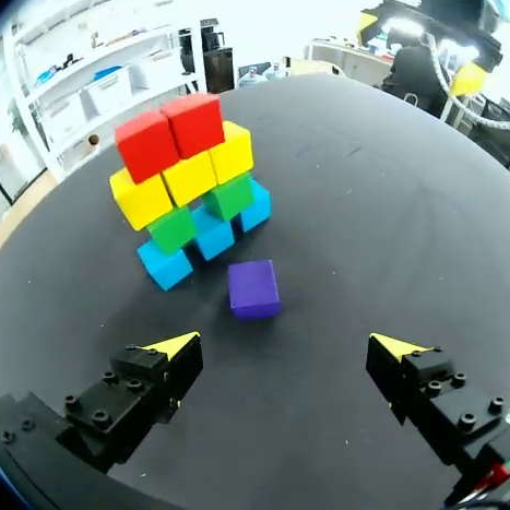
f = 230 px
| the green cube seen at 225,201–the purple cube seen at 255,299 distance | 7.0 centimetres |
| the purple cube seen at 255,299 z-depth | 13.8 centimetres |
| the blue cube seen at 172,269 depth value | 15.6 centimetres |
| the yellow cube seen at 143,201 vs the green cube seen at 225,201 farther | the green cube |
